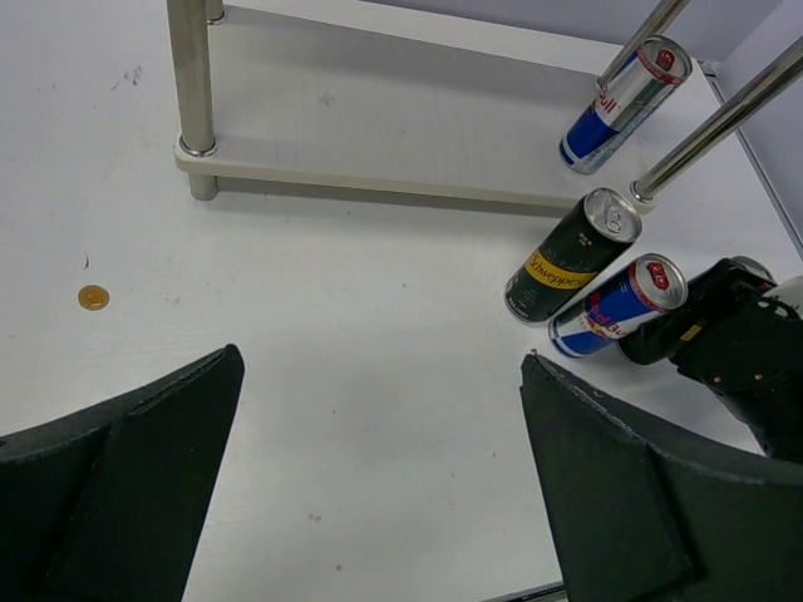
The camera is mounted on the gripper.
- Could a parallel gripper set to 1.3 inches close around the dark can at <600, 228>?
(A) Yes (B) No
- B
- What would the dark can at <600, 228> measure tip to tip?
(A) 6 inches (B) 4 inches
- A
- So how far away from us is the dark can at <600, 228> in this picture?
(A) 15 inches (B) 7 inches (C) 32 inches
- A
- How far does the camera sit from the post at <782, 65>?
(A) 15 inches (B) 25 inches
- A
